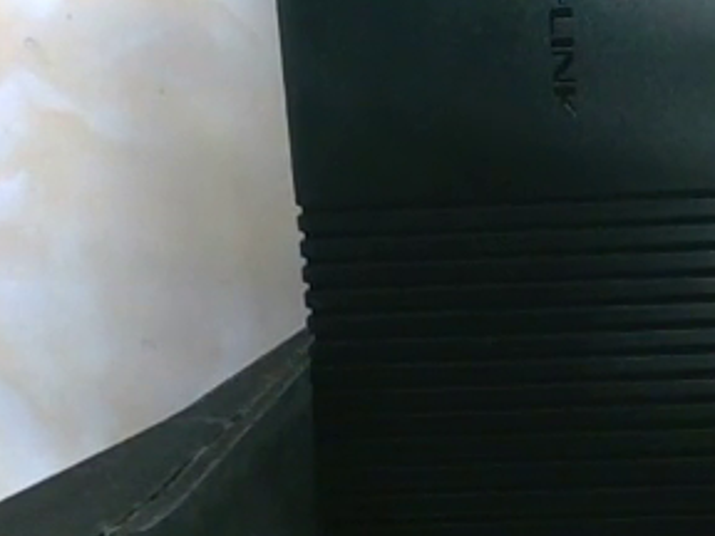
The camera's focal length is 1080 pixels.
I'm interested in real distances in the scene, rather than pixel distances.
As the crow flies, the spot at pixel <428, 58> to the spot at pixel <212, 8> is 4.3 cm.
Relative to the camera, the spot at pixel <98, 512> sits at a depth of 9.2 cm.
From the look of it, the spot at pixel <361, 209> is 12.4 cm from the camera.
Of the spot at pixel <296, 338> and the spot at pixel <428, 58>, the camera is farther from the spot at pixel <296, 338>.
